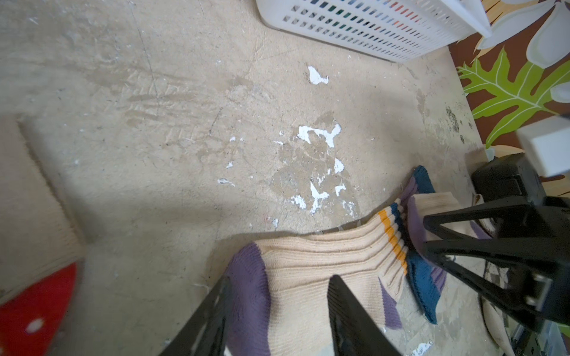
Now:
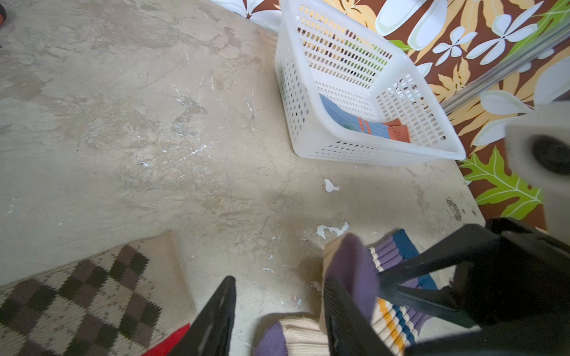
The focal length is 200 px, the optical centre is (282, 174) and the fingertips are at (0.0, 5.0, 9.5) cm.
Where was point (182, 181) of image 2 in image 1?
[34, 28]
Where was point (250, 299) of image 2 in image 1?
[197, 224]
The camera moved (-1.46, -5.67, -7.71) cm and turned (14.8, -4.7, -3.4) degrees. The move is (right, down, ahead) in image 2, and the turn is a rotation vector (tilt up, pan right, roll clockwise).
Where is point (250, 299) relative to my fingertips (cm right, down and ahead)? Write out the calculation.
Same point in image 1: (197, 224)
Lens distortion: small
Without the rotation = (197, 224) rotated by (-14.8, 4.7, 3.4) degrees = (204, 276)
Disparity in x = 204 - 250 = -46 px
Pixels from centre = 204 - 282 = -78 px
Depth = (focal length * move right - pixels from centre * move ahead) / disparity = (200 * (-1.46) - (-78) * (-7.71)) / (-46) = (-292 - 601.38) / (-46) = -893.38 / (-46) = 19.4 cm
Right of the camera ~ -3.2 cm
Down from the camera ~ 11.4 cm
Offset = (right, down, depth) - fingertips = (-3.2, 11.4, 19.4) - (0.0, 5.0, 9.5) = (-3.2, 6.4, 9.9) cm
Would closing now pinch that exact spot? no
